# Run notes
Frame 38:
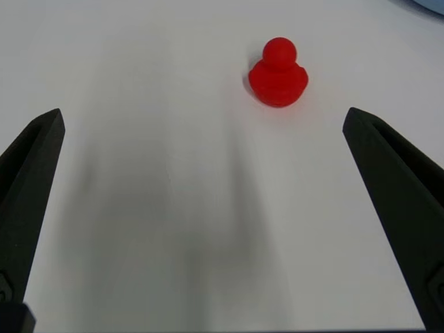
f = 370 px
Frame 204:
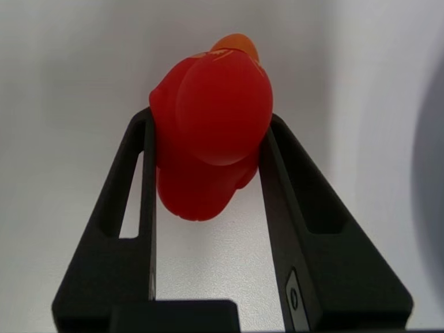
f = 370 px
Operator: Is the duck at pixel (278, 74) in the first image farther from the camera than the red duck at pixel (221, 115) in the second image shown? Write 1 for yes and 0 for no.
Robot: 1
